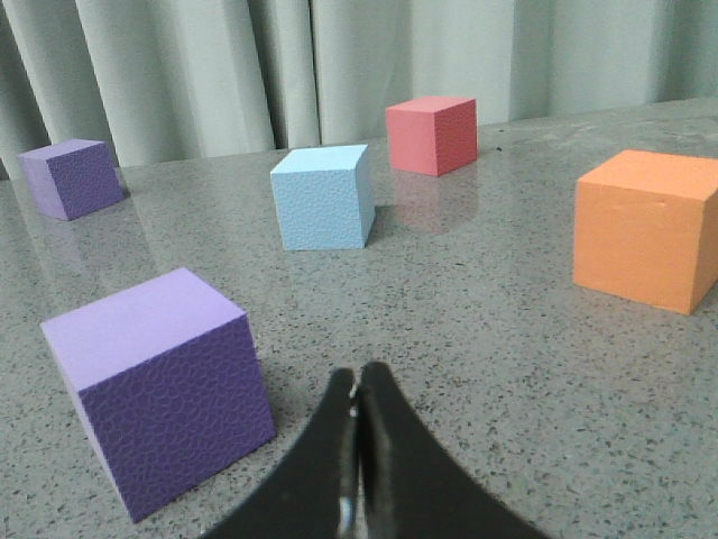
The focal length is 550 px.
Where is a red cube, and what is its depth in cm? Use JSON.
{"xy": [432, 135], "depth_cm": 49.9}
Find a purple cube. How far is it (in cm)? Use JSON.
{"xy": [163, 381], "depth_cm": 19.3}
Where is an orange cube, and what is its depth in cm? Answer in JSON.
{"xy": [646, 227], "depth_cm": 27.0}
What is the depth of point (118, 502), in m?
0.211
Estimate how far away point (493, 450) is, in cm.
21.2
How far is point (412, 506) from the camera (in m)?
0.066
